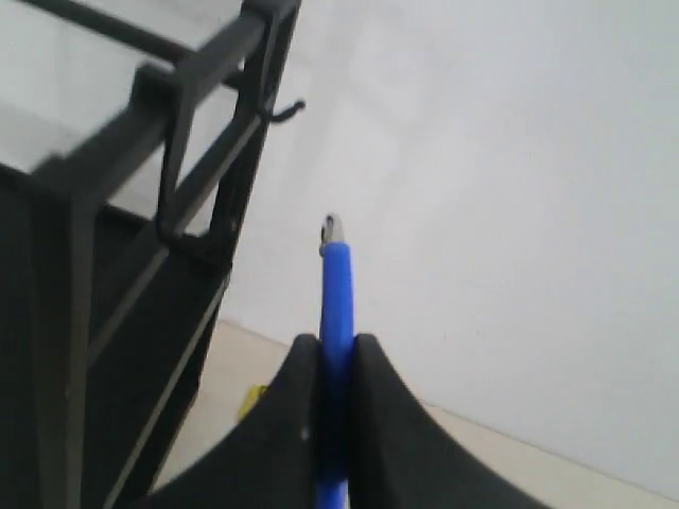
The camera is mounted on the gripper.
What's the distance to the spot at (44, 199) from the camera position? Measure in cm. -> 10.5
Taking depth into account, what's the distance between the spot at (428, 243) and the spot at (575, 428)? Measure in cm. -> 28.6
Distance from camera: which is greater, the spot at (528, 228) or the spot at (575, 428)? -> spot at (575, 428)
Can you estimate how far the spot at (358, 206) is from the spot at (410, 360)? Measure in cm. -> 20.0
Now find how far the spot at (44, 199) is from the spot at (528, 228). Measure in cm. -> 40.6
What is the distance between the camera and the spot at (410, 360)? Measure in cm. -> 57.0
